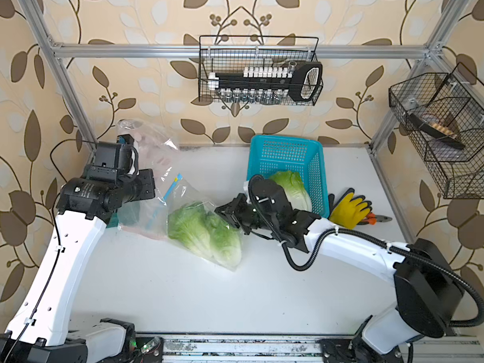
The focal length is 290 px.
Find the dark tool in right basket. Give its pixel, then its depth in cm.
(444, 134), 75.6 cm
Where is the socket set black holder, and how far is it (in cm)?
(303, 81), 85.3 cm
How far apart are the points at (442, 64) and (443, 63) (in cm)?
1.5
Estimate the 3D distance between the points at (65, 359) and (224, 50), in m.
0.854
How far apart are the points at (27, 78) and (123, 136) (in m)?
0.434
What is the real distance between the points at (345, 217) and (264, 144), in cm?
38.9
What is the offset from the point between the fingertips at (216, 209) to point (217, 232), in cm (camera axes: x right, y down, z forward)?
0.4, 6.2, -0.1
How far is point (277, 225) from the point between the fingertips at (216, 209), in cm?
22.0
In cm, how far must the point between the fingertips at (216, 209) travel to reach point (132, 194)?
28.6
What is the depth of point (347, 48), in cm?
92.6
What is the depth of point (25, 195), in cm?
86.3
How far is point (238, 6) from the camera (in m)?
0.853
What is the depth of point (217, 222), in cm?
82.5
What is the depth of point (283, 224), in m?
0.657
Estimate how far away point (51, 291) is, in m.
0.403
